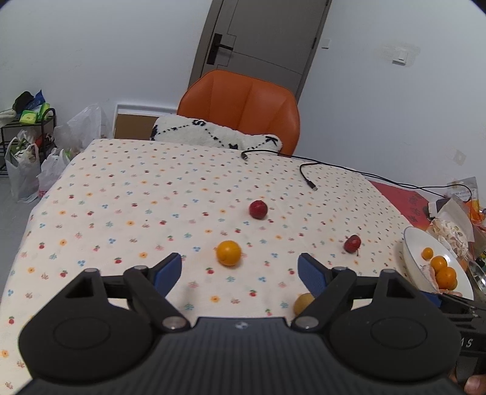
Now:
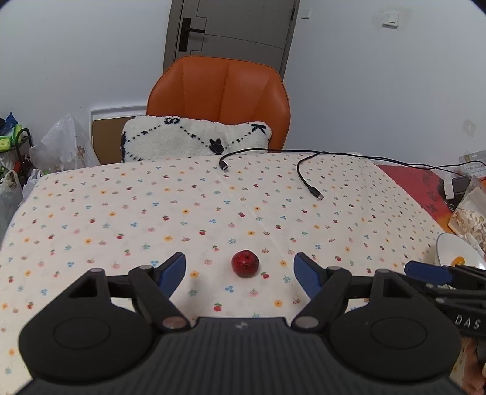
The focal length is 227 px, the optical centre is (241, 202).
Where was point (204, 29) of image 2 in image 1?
[233, 47]
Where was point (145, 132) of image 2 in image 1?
[174, 128]
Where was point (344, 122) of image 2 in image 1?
[348, 147]
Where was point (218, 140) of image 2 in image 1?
[235, 145]
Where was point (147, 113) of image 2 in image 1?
[178, 113]
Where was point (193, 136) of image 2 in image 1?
[215, 138]
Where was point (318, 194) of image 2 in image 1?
[313, 186]
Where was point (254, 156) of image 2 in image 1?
[267, 155]
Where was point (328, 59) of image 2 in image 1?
[340, 88]
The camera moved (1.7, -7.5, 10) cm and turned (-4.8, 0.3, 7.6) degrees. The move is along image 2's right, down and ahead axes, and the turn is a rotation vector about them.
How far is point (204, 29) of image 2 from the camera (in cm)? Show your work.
Match in image 1: (233, 47)
Lens distortion: too large to triangulate
Depth ≈ 112.4 cm
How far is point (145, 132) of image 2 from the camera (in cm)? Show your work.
Match in image 1: (174, 128)
Lens distortion: too large to triangulate
Depth ≈ 61.3 cm
